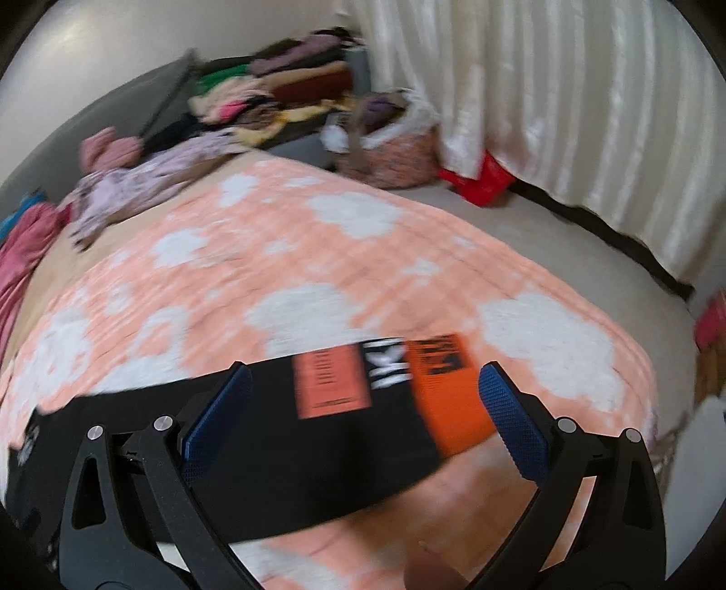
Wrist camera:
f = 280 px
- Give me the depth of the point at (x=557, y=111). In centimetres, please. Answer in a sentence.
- In this image, the depth of the point at (x=557, y=111) is roughly 76.7 cm.
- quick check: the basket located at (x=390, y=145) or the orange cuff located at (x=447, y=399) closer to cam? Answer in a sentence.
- Checking the basket located at (x=390, y=145) against the orange cuff located at (x=447, y=399), the one with less depth is the orange cuff.
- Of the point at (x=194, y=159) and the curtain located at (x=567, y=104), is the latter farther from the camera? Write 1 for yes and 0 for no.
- 1
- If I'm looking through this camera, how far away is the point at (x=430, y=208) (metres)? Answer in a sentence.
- The depth of the point at (x=430, y=208) is 0.333 m.
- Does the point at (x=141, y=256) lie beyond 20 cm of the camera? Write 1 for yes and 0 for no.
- 1
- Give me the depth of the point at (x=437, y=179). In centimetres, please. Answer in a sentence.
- The camera sees the point at (x=437, y=179) at a depth of 128.6 cm.
